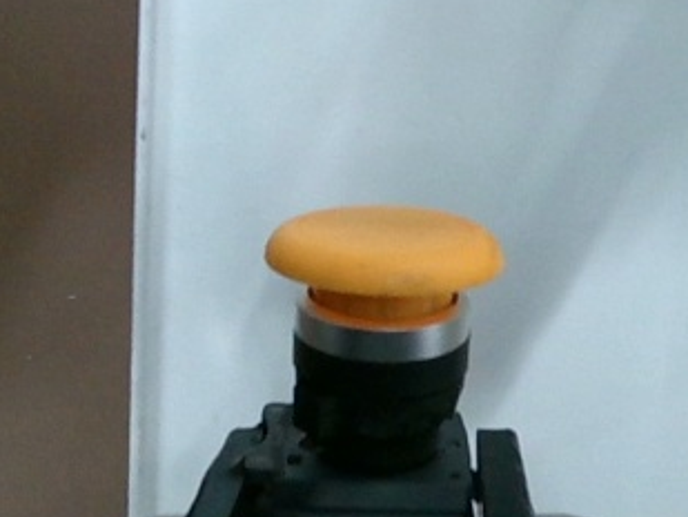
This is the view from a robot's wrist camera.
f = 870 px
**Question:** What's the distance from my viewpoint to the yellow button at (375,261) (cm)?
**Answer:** 14.6 centimeters.

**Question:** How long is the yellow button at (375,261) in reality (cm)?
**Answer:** 4.1 centimeters.

